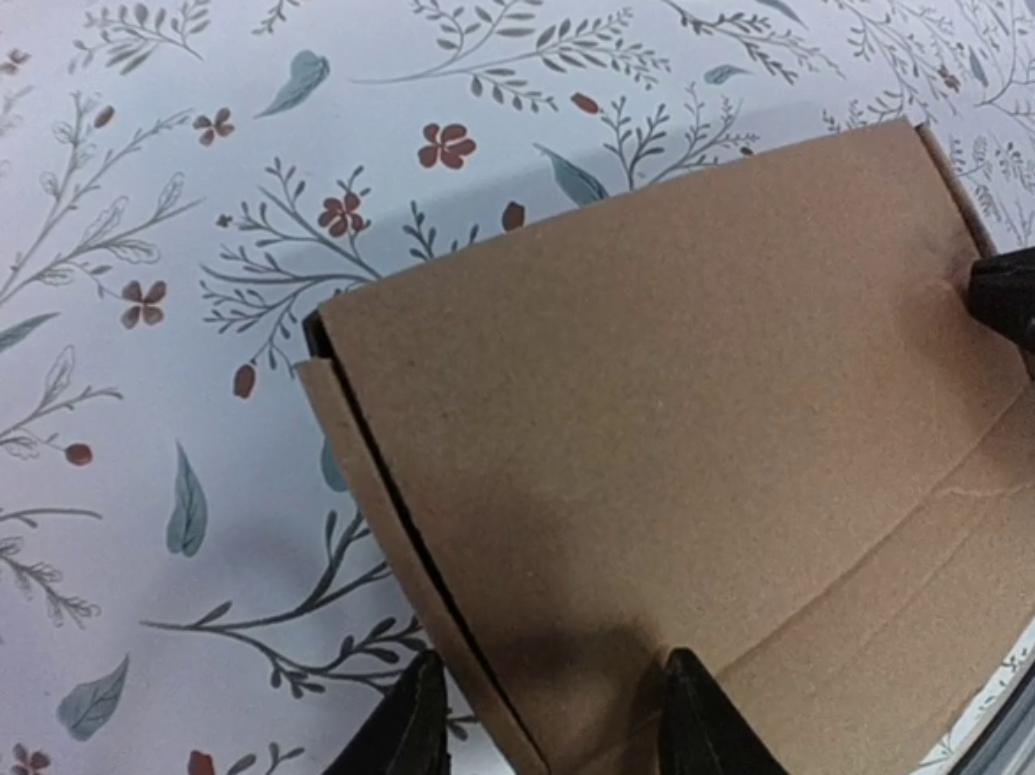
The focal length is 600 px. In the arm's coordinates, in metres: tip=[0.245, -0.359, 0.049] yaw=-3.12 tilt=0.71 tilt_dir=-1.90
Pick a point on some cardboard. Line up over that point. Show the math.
Cardboard: at (702, 413)
Going straight down, the gripper lands at: (555, 680)
Gap right in the picture ≈ 0.027 m
Gap up in the picture ≈ 0.046 m
Picture right, in the arm's axes = (cos(yaw), sin(yaw)) = (cos(-3.12), sin(-3.12)) = (-1.000, -0.022)
Picture up, in the arm's axes = (-sin(yaw), cos(yaw)) = (0.022, -1.000)
Move = gap right * picture right + gap up * picture up = 0.027 * (-1.000, -0.022) + 0.046 * (0.022, -1.000) = (-0.026, -0.047) m
Target = tip + move = (0.245, -0.359) + (-0.026, -0.047) = (0.219, -0.406) m
Distance to move = sqrt((-0.026)^2 + (-0.047)^2) = 0.054 m
Lined up before moving (within 0.02 m)? 0.054 >= 0.02, so no
